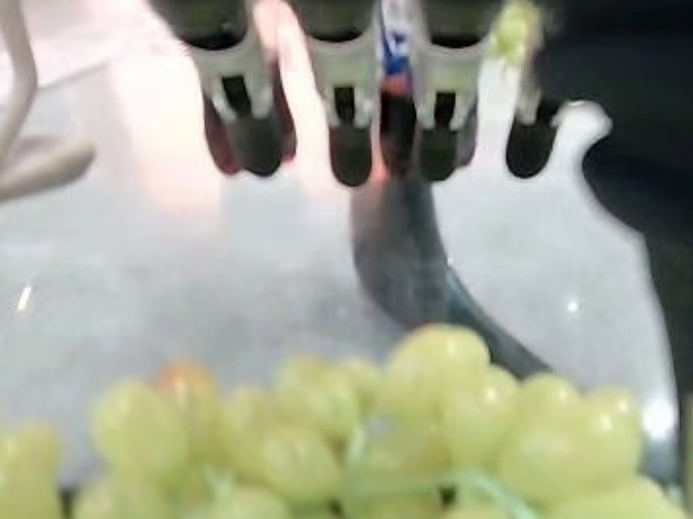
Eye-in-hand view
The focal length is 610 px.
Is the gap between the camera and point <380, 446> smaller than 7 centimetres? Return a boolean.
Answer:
false
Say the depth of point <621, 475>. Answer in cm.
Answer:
13 centimetres, roughly.
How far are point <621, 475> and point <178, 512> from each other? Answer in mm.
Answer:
Estimated: 111 millimetres.
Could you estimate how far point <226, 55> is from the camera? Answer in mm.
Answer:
The depth is 137 millimetres.
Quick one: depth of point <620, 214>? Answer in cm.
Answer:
It's roughly 6 centimetres from the lens.
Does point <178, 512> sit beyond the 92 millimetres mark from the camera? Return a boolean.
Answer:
true
